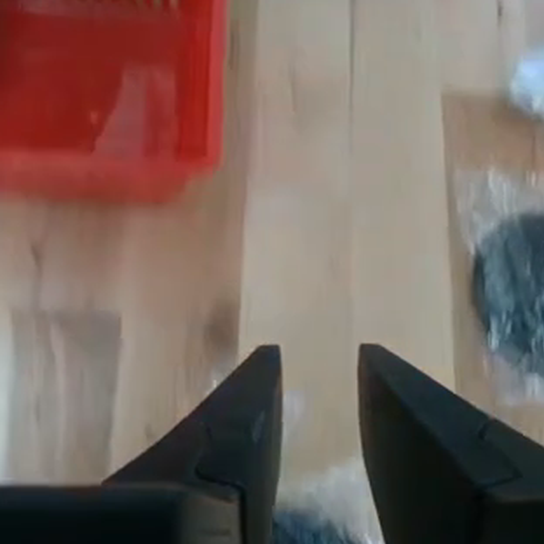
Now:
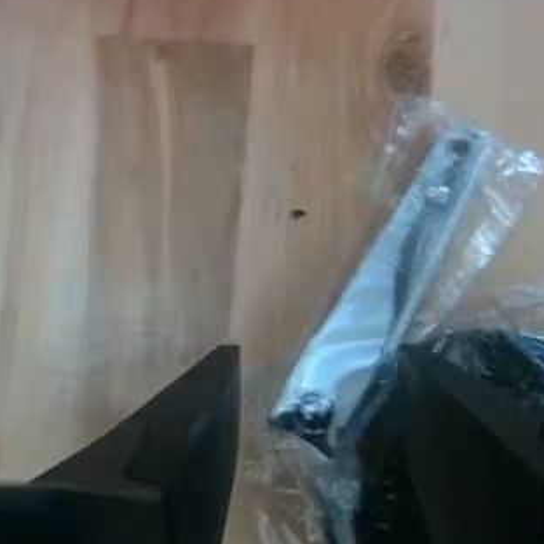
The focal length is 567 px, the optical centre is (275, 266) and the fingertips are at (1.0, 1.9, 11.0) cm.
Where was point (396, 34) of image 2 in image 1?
[216, 305]
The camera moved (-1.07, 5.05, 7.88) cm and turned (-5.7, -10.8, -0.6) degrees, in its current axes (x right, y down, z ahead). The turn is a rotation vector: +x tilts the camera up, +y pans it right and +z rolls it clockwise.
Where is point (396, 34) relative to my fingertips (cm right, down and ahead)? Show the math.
Same point in image 1: (216, 305)
Lens distortion: small
With the camera's turn undone = (216, 305) rotated by (5.7, 10.8, 0.6) degrees = (323, 248)
Disparity in y = 248 - 34 = 214 px
Pixels from centre = 248 - 266 = -18 px
Depth = (focal length · move down - pixels from centre · move ahead) / disparity = (567 · 5.05 - (-18) · 7.88) / 214 = (2863.35 - (-141.84)) / 214 = 3005.19 / 214 = 14.0 cm
Right of the camera = (x - centre x) · depth / focal length = (396 - 275) · 14.0 / 567 = 3.0 cm
Down from the camera = (y - centre y) · depth / focal length = (34 - 266) · 14.0 / 567 = -5.7 cm
From the fingertips = (right, down, depth) - fingertips = (3.0, -5.7, 14.0) - (1.0, 1.9, 11.0) = (2.0, -7.6, 3.0) cm
Between the fingers? no
